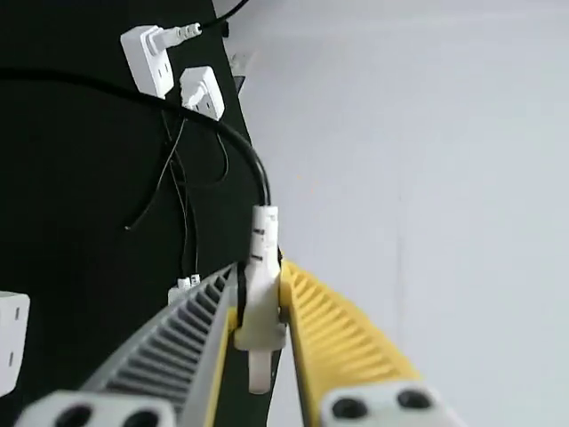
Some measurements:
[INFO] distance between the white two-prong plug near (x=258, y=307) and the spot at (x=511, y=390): 29.6 in
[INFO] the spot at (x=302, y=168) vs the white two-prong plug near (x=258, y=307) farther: the spot at (x=302, y=168)
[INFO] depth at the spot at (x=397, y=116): 37.5 in
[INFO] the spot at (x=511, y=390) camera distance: 27.0 in
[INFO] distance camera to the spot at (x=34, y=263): 9.0 in
